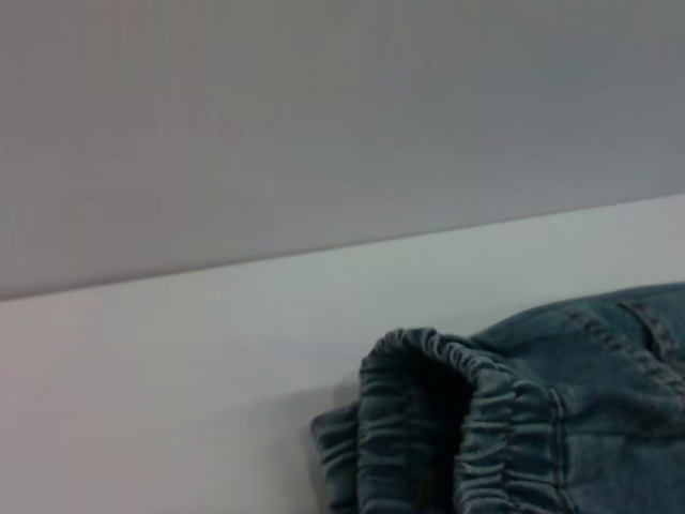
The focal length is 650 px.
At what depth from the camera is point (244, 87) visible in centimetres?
29.2

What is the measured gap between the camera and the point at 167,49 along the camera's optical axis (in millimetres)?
270

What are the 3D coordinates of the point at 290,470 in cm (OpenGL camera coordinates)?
(-1.9, -8.9, -27.9)

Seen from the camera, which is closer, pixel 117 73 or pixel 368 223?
pixel 117 73

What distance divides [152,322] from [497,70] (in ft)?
0.70

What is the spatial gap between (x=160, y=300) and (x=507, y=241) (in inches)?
8.07

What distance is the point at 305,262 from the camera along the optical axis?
1.205 ft

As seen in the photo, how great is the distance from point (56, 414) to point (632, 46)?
0.33 meters

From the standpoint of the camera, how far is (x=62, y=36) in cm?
25.4

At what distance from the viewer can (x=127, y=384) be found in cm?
30.1

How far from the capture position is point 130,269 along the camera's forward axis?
0.35 metres

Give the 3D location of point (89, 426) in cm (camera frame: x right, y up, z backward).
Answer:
(-10.7, -7.2, -28.5)

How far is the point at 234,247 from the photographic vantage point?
0.36 meters

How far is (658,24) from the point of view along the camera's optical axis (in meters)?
0.33

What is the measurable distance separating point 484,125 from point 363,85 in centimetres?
7.8

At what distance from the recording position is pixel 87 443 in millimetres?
279

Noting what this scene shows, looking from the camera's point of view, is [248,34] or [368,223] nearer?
[248,34]

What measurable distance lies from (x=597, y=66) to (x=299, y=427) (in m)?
0.24

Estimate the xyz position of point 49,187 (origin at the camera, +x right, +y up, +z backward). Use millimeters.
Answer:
(-131, 34, -302)

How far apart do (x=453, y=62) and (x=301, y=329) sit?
0.495ft
